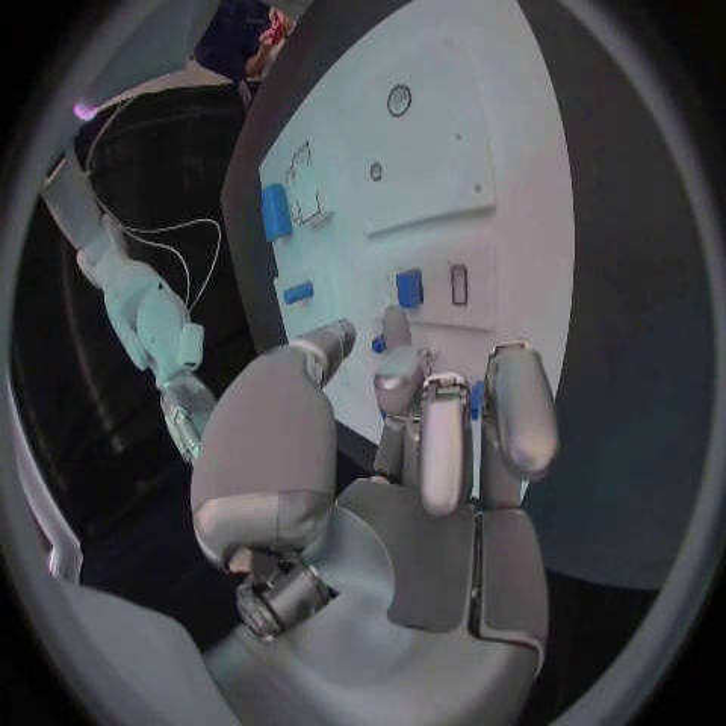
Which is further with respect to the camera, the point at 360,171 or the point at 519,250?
the point at 360,171

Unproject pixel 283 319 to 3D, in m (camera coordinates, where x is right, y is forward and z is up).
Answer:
(-0.144, 0.337, 0.060)

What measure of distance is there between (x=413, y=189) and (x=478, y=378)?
128mm

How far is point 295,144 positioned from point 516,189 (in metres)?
0.24

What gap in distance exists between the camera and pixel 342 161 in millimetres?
156

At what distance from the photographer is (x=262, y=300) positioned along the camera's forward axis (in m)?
0.41

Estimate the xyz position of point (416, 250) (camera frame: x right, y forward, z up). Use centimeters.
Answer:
(3.9, 14.8, 7.1)

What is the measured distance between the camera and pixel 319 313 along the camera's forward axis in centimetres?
26.3

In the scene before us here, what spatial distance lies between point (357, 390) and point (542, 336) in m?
0.23

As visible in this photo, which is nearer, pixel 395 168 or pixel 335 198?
pixel 395 168

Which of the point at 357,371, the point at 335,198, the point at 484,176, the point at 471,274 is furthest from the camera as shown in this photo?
the point at 357,371

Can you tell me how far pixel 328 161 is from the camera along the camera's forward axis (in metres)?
0.17

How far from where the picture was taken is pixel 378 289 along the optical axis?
0.613ft

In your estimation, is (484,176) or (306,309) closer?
(484,176)

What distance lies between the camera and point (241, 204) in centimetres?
35.8

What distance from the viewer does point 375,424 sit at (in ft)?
0.95

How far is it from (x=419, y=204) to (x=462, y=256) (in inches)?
1.68

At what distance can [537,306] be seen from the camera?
10.3 cm

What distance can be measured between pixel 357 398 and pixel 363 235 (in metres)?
0.18

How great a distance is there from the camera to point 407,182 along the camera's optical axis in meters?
0.13

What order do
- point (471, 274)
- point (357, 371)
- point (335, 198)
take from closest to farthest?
point (471, 274)
point (335, 198)
point (357, 371)

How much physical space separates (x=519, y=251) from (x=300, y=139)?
0.815 ft

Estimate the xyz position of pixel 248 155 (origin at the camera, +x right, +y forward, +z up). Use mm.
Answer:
(-228, 278, 324)
